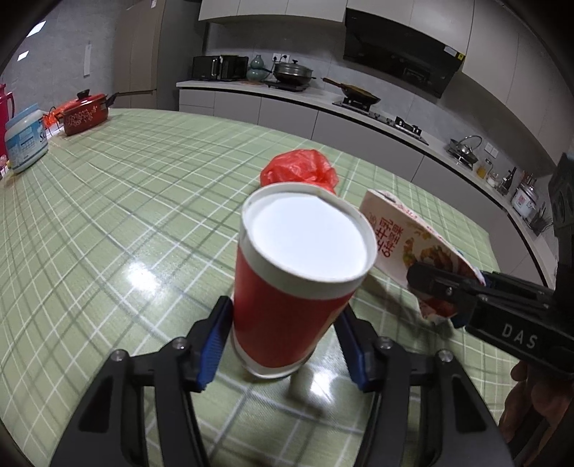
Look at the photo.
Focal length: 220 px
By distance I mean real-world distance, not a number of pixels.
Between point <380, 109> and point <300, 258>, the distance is 196cm.
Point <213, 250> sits 18cm from the camera.
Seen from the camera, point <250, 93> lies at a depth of 131cm.
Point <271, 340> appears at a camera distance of 8cm.
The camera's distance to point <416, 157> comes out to 113cm.
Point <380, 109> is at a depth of 144cm.
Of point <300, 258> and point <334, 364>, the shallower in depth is point <300, 258>.
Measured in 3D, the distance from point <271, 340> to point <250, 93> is 169cm.
